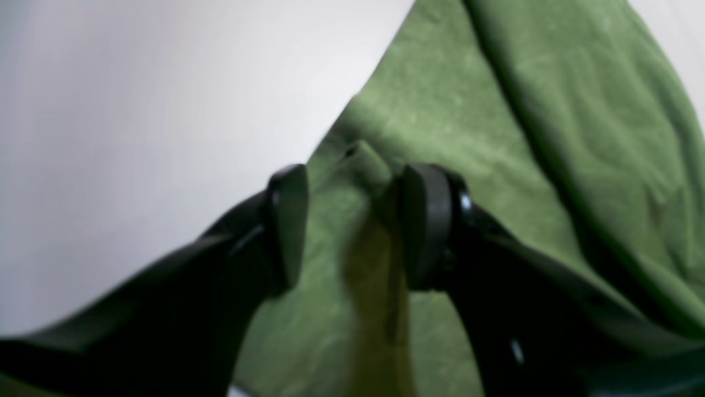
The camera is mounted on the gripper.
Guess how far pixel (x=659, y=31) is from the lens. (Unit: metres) 0.195
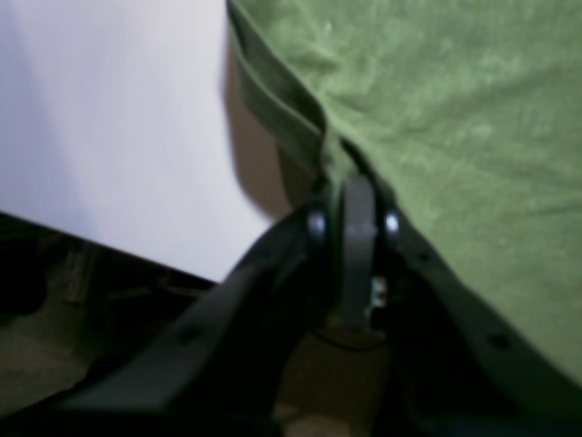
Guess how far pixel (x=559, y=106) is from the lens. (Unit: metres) 0.144
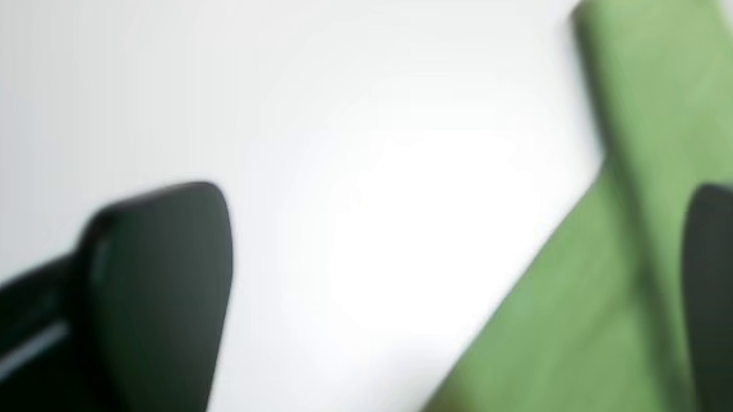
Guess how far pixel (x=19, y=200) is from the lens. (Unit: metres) 0.197
